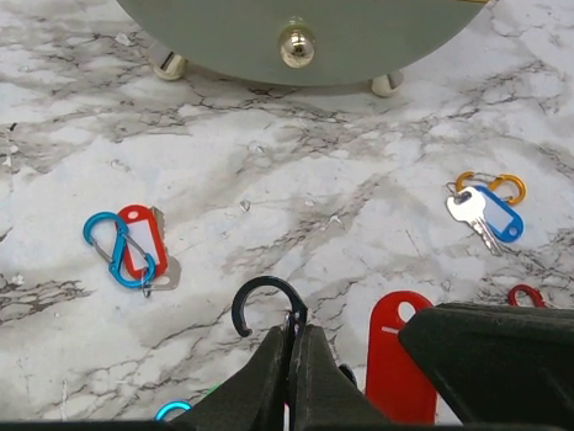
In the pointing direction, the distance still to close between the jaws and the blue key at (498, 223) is 16 centimetres.
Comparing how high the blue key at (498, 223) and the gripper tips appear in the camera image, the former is higher.
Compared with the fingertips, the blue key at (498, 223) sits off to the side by 13 centimetres to the right.
